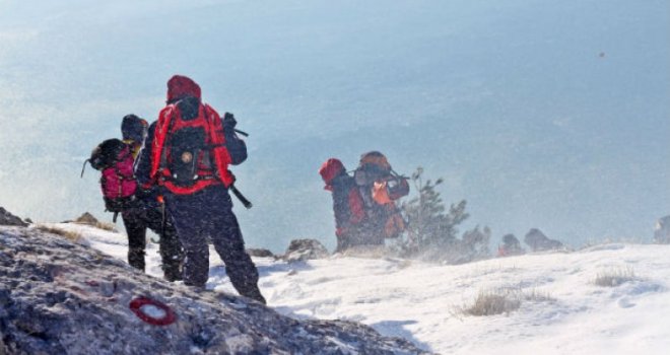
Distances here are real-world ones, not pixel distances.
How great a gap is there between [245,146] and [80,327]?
343 cm

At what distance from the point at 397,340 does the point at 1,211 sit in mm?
6751

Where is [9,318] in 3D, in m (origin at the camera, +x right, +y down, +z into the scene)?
(-1.32, 0.57, 2.91)

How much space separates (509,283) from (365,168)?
699 cm

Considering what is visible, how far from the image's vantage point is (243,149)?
628cm

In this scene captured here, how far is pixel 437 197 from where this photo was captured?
42.2 metres

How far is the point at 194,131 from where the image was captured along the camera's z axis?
5.93m

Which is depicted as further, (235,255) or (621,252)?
(621,252)

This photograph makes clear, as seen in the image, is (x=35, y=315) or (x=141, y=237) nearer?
(x=35, y=315)

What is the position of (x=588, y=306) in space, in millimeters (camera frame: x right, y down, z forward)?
(2099, 1073, 5934)

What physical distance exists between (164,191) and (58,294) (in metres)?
2.86

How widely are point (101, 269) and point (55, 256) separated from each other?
0.24 metres

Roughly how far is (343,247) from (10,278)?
1104cm

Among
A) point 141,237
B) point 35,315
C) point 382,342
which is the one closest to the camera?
point 35,315

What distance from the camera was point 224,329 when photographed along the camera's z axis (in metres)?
3.49

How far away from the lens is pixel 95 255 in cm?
399

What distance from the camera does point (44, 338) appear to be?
2879mm

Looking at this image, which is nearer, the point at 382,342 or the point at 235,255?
the point at 382,342

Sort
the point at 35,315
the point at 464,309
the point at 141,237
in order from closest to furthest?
the point at 35,315 → the point at 464,309 → the point at 141,237

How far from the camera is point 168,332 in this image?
3.28 m

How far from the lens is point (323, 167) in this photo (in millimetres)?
14008

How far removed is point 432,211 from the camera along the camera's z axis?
131ft

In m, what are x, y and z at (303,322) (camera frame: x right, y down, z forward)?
(-0.19, 0.86, 4.28)
